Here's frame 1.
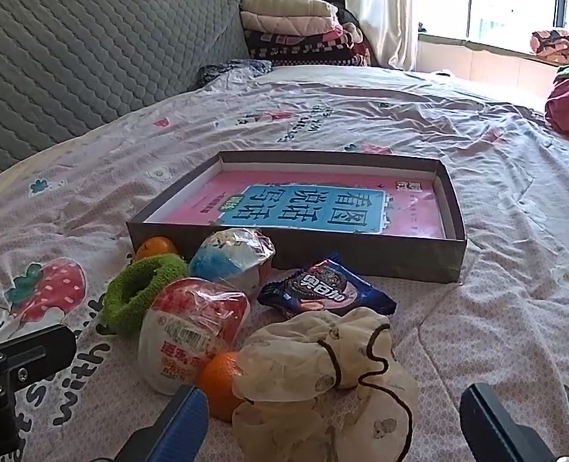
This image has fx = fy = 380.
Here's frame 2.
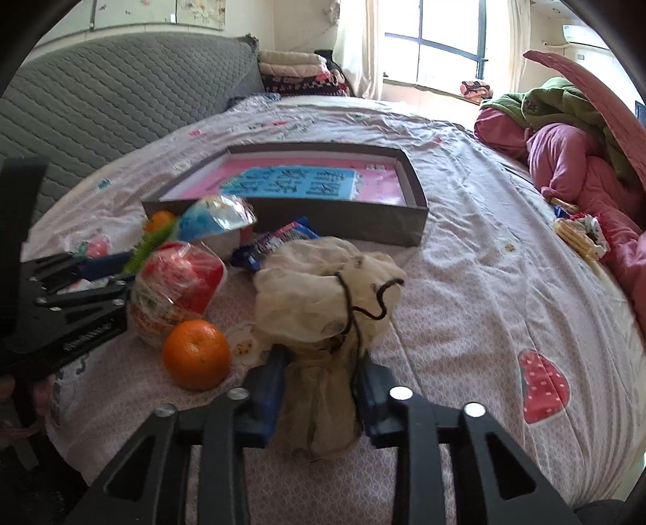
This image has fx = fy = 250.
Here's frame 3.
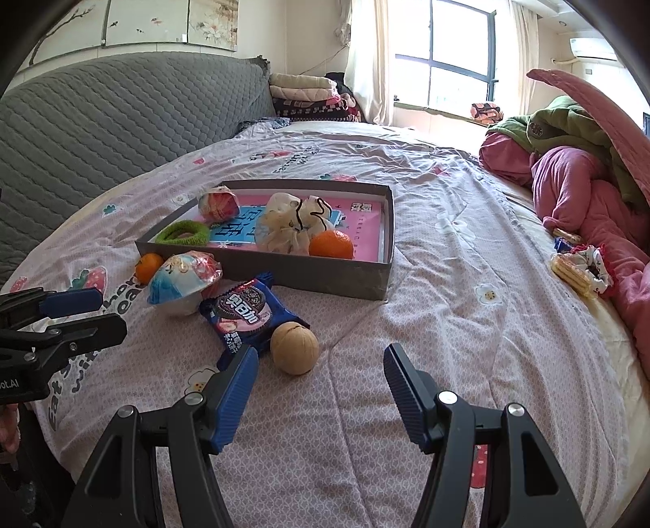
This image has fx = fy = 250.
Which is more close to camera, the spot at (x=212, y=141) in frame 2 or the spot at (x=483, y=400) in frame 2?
the spot at (x=483, y=400) in frame 2
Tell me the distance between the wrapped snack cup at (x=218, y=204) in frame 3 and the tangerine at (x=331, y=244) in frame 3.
19 cm
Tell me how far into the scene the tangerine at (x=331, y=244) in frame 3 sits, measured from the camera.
21 cm
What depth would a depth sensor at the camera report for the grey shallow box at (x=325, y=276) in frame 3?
21 cm
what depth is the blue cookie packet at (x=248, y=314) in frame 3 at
17 cm
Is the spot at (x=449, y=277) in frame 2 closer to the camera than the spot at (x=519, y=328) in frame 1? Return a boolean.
true
